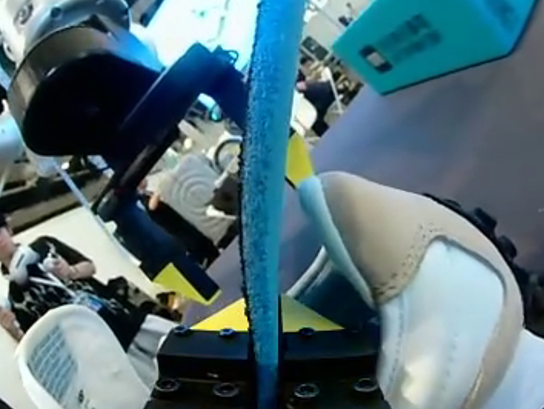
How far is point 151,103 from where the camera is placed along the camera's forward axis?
6.46 inches

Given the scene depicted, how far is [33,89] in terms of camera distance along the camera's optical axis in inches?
4.13

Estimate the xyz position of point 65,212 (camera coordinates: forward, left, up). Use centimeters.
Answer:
(443.3, 330.2, -19.7)

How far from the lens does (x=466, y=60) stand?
1.023 ft

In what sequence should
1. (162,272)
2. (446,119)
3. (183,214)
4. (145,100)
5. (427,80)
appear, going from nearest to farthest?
(145,100) < (162,272) < (446,119) < (427,80) < (183,214)

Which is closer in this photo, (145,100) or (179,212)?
(145,100)

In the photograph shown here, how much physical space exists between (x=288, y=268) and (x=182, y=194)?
281.6 centimetres

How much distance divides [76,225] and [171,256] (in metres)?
5.139

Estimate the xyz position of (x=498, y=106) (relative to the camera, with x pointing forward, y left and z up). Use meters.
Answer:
(0.226, -0.201, 0.082)

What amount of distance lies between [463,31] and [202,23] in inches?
63.31

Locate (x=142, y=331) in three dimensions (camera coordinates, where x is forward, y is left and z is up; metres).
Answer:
(1.295, 0.577, -0.579)

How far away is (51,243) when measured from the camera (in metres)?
1.295

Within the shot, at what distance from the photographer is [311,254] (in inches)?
15.08

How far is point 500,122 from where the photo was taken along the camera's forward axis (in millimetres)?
214

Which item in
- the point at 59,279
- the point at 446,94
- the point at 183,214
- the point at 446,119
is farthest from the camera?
the point at 183,214

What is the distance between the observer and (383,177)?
354 millimetres

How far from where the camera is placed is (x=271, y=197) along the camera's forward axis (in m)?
0.064

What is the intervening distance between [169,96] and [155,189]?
3.267 m

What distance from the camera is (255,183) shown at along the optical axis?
62 millimetres

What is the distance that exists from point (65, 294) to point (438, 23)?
157.0 cm

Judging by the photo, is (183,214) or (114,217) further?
(183,214)

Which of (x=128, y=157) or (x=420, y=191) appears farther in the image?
(x=420, y=191)
